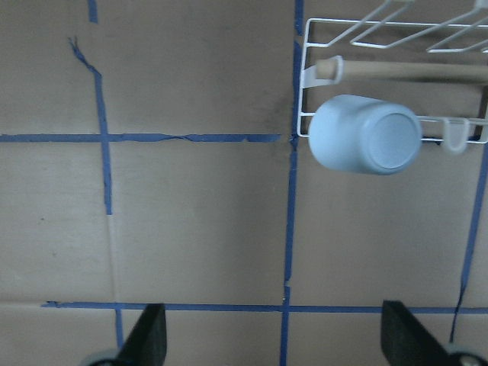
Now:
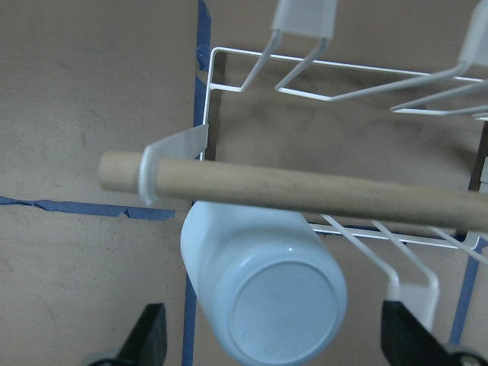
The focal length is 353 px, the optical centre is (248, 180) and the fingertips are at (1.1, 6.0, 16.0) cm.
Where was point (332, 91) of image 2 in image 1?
[386, 42]
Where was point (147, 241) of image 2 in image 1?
[262, 157]
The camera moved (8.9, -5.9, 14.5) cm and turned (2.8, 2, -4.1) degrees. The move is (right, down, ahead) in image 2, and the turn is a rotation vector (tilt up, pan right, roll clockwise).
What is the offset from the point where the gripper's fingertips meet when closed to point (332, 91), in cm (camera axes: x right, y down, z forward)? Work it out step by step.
In image 1: (386, 42)
Lens distortion: small
Without the rotation = (386, 42) rotated by (-2.8, -2, 4.1) degrees = (378, 73)
Parallax in x = 378 - 332 = 46 px
Pixels from centre = 378 - 248 = 130 px
Depth = (focal length × move right - pixels from centre × move ahead) / parallax = (353 × 8.9 - 130 × 14.5) / 46 = (3141.7 - 1885) / 46 = 1256.7 / 46 = 27.3 cm
Right of the camera = (x - centre x) × depth / focal length = (332 - 248) × 27.3 / 353 = 6.5 cm
Down from the camera = (y - centre y) × depth / focal length = (91 - 180) × 27.3 / 353 = -6.9 cm
From the fingertips = (right, down, depth) - fingertips = (6.5, -6.9, 27.3) - (1.1, 6.0, 16.0) = (5.4, -12.9, 11.3) cm
Would closing now pinch that exact spot? no
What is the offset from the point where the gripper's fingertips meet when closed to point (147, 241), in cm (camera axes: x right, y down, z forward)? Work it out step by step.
In image 1: (262, 157)
Lens distortion: small
Without the rotation = (262, 157) rotated by (-2.8, -2, 4.1) degrees = (251, 175)
Parallax in x = 251 - 147 = 104 px
Pixels from centre = 251 - 248 = 3 px
Depth = (focal length × move right - pixels from centre × move ahead) / parallax = (353 × 8.9 - 3 × 14.5) / 104 = (3141.7 - 43.5) / 104 = 3098.2 / 104 = 29.8 cm
Right of the camera = (x - centre x) × depth / focal length = (147 - 248) × 29.8 / 353 = -8.5 cm
Down from the camera = (y - centre y) × depth / focal length = (241 - 180) × 29.8 / 353 = 5.1 cm
From the fingertips = (right, down, depth) - fingertips = (-8.5, 5.1, 29.8) - (1.1, 6.0, 16.0) = (-9.6, -0.9, 13.8) cm
Would closing now pinch that exact spot? no
